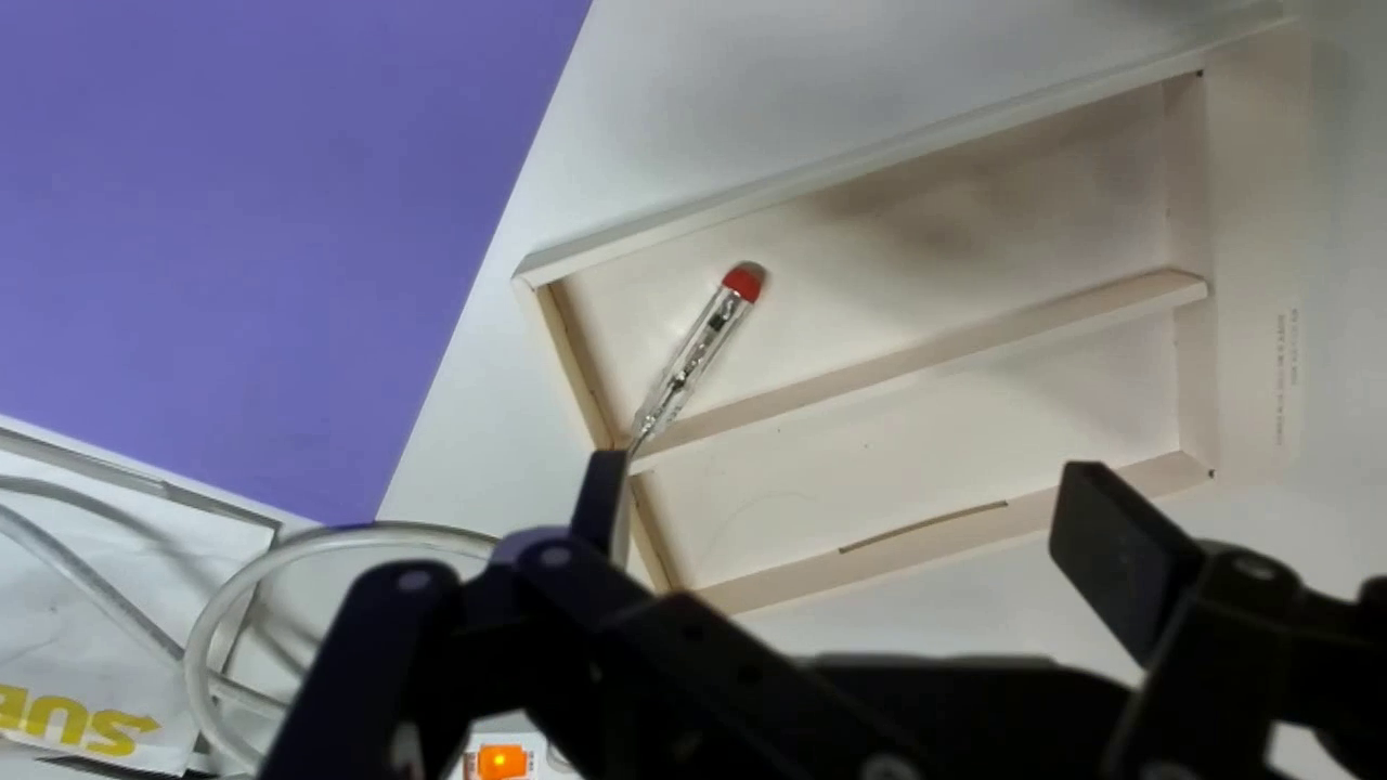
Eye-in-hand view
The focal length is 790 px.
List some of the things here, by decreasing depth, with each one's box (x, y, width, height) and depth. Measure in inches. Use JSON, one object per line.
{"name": "white cardboard box", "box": [516, 2, 795, 610], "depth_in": 12.9}
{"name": "purple sheet", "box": [0, 0, 587, 525], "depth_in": 11.6}

